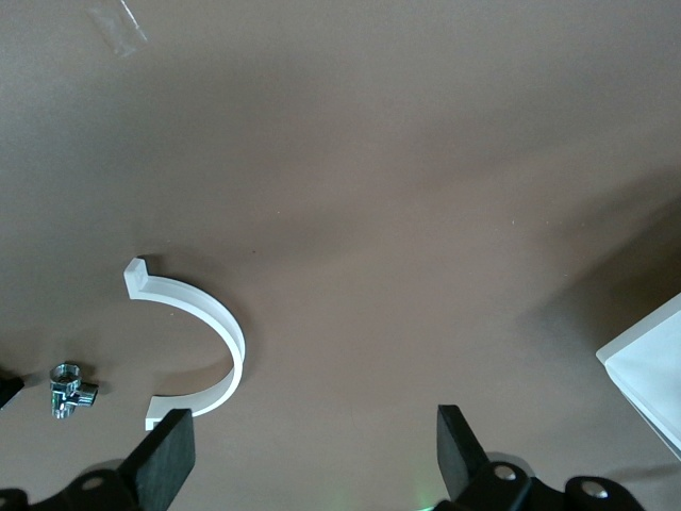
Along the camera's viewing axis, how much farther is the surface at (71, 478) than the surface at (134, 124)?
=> The camera's distance to the surface at (71, 478) is greater than its distance to the surface at (134, 124) by 20.2 cm.
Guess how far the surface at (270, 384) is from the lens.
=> The surface at (270, 384) lies at roughly 42.4 cm from the camera.
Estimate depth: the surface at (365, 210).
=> The camera sees the surface at (365, 210) at a depth of 32.7 cm.
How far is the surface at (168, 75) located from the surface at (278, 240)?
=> The distance of the surface at (168, 75) from the surface at (278, 240) is about 13.9 cm.
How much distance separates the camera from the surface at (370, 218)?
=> The camera's distance to the surface at (370, 218) comes out to 33.2 cm.
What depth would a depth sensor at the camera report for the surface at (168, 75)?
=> The surface at (168, 75) is at a depth of 26.6 cm.
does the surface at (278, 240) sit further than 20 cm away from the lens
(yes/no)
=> Yes
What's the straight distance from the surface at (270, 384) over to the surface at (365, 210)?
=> Measured point to point, the surface at (270, 384) and the surface at (365, 210) are 21.4 cm apart.
